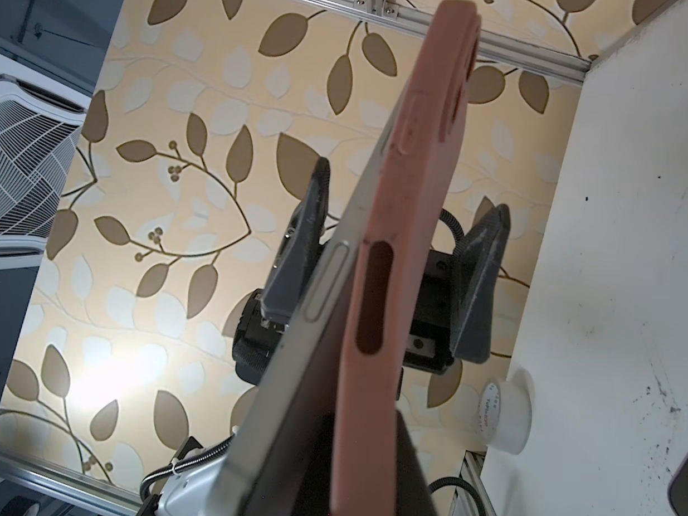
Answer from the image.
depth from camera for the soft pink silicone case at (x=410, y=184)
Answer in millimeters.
77
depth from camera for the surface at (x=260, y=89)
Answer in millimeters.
759
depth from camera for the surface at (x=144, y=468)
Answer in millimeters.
813
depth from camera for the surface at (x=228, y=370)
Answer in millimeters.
788
